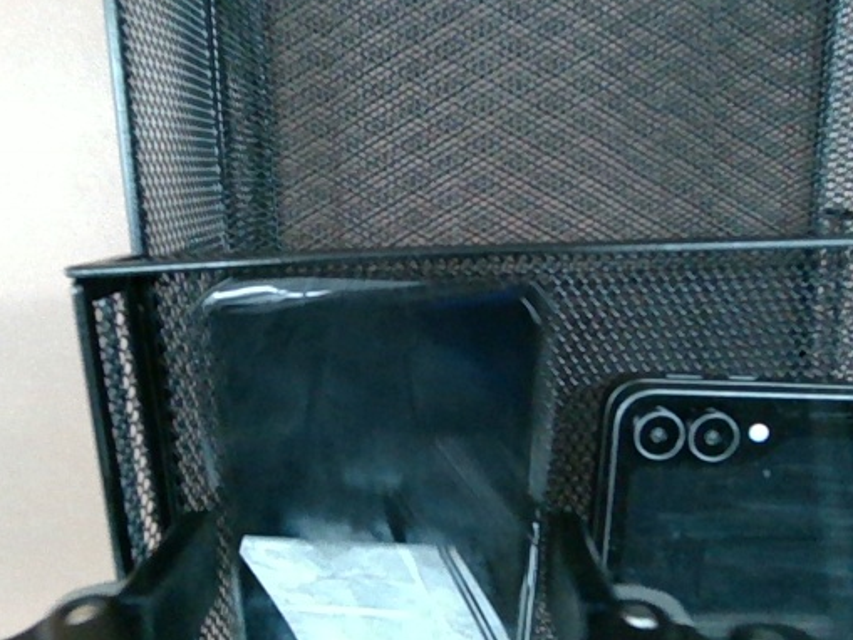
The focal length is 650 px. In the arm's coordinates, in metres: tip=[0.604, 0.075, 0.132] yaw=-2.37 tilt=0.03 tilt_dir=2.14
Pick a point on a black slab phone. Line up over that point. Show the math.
Black slab phone: at (374, 464)
Spot straight below the gripper: (387, 536)
Error right in the image ≈ -0.002 m
Error up in the image ≈ 0.020 m
Image right, in the arm's axes = (cos(yaw), sin(yaw)) = (cos(-2.37), sin(-2.37)) = (-0.717, -0.697)
Image up, in the arm's axes = (-sin(yaw), cos(yaw)) = (0.697, -0.717)
Move = error right * image right + error up * image up = -0.002 * (-0.717, -0.697) + 0.020 * (0.697, -0.717) = (0.015, -0.013) m
Target = tip + move = (0.604, 0.075) + (0.015, -0.013) = (0.619, 0.062) m
Length of the move = sqrt(0.015^2 + (-0.013)^2) = 0.01985 m
Lined up already (within 0.02 m)? 0.01985 < 0.02, so yes
